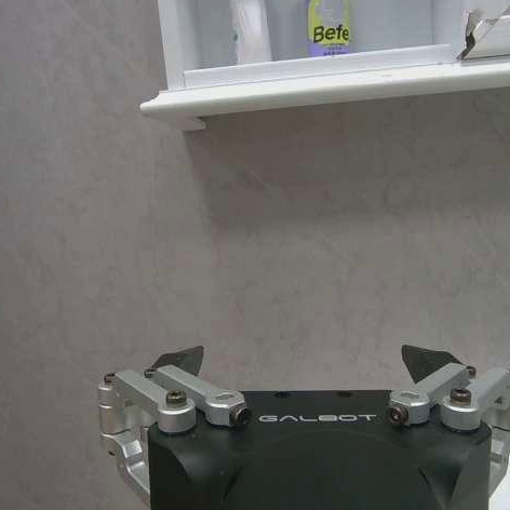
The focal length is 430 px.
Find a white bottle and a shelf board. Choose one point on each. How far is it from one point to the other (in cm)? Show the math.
White bottle: pixel (250, 13), depth ≈ 43.1 cm
Shelf board: pixel (177, 107), depth ≈ 39.5 cm
Difference across the image ≈ 12.7 cm
Depth difference = 43.1 − 39.5 = 3.6 cm
Straight-line distance = √(difference across the image² + depth difference²) = √(12.7² + 3.6²) = 13.2 cm
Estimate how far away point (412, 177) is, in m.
0.510
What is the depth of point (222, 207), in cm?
53.4
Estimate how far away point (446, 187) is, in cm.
50.9
